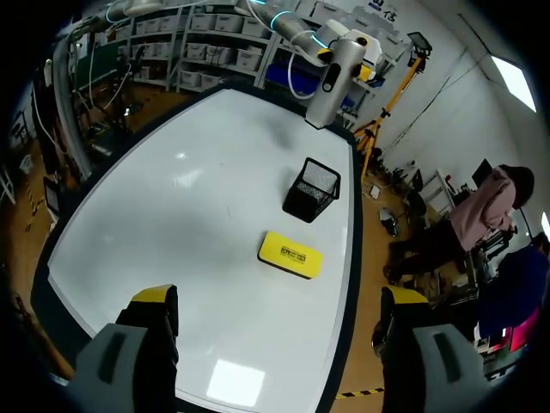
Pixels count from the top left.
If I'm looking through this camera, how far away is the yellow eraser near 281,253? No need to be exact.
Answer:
30 cm
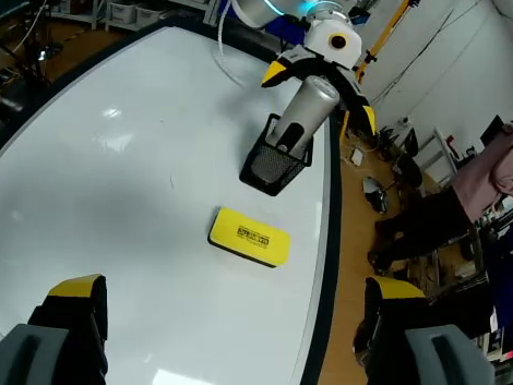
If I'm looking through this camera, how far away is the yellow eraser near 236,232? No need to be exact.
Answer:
30 cm
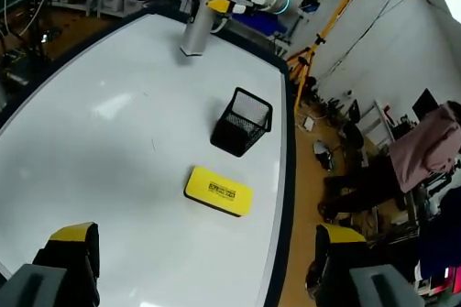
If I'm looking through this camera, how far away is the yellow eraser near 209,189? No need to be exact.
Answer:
30 cm
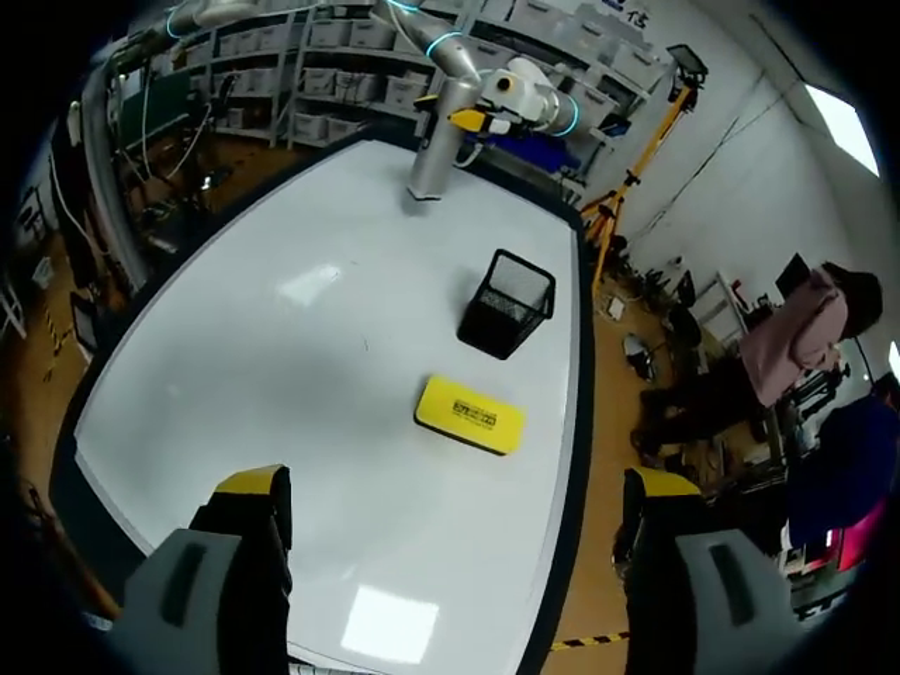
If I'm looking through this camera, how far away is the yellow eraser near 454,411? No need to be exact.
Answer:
29 cm
